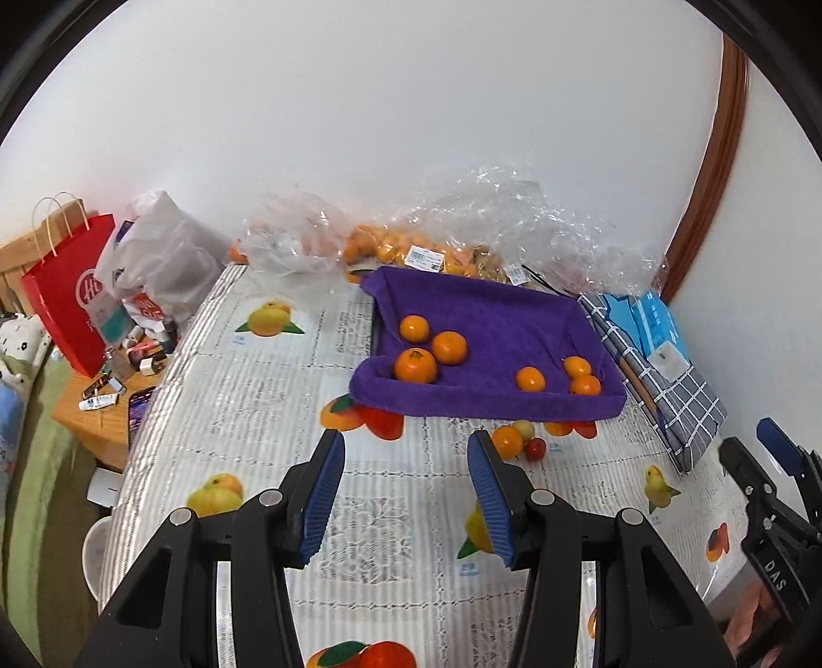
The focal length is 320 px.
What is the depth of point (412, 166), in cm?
47.1
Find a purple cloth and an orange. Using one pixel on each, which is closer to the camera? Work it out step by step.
Purple cloth: at (512, 328), depth ≈ 43.6 cm
Orange: at (449, 346), depth ≈ 35.1 cm
Depths: 35.1 < 43.6
Closer: orange
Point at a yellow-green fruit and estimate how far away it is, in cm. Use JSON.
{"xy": [212, 499], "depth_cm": 21.6}
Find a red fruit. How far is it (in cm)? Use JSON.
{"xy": [535, 448], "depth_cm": 29.0}
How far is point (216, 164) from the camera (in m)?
0.421
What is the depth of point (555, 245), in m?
0.536
